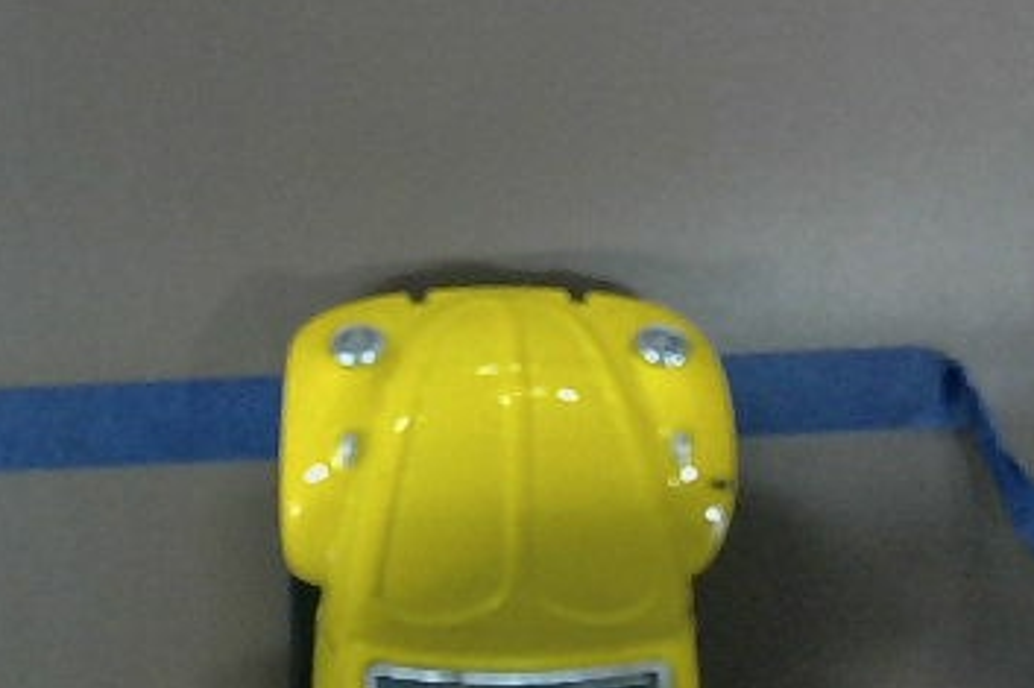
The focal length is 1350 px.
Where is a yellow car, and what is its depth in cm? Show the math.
Pixel: (511, 458)
Edges: (311, 687), (695, 687)
Size in the image = 695 - 311 = 384 px
Physical size ~ 4.1 cm
Depth = focal length * physical size / size in the image = 1350 * 4.1 / 384 = 14.4 cm
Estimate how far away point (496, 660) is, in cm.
13.6
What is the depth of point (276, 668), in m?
0.170
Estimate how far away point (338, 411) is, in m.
0.143
